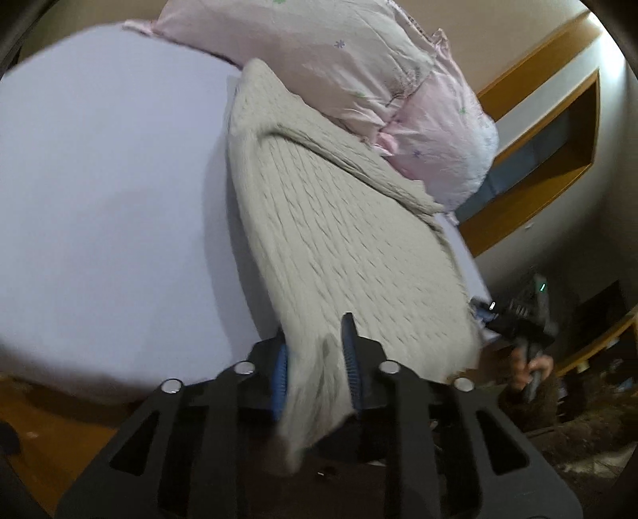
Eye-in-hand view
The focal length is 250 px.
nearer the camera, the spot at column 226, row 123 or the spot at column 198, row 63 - the spot at column 226, row 123
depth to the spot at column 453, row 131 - 0.51 metres
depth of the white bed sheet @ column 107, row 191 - 0.09 metres
